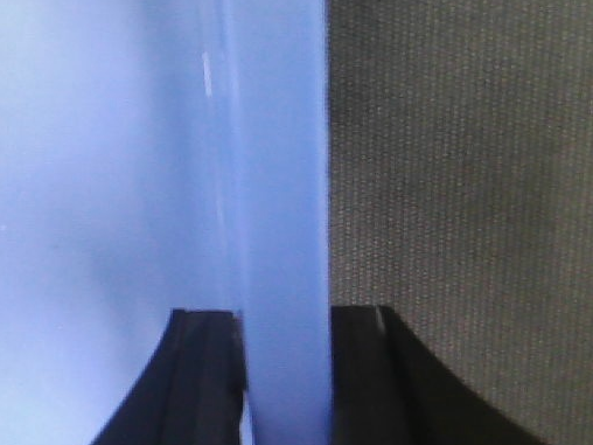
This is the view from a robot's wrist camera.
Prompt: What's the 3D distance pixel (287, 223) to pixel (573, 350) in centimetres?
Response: Looks like 16.0 centimeters.

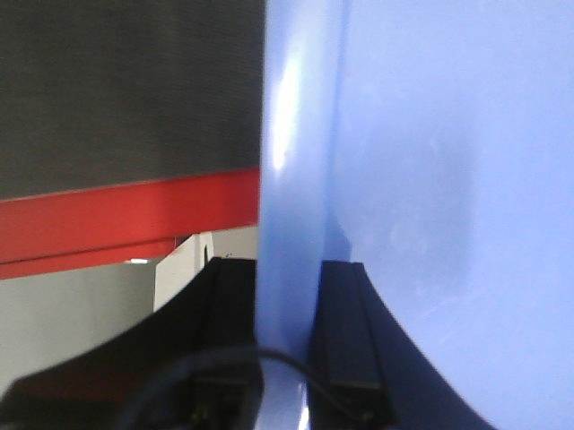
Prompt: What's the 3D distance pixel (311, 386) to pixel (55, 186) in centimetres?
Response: Looks like 21.6 centimeters.

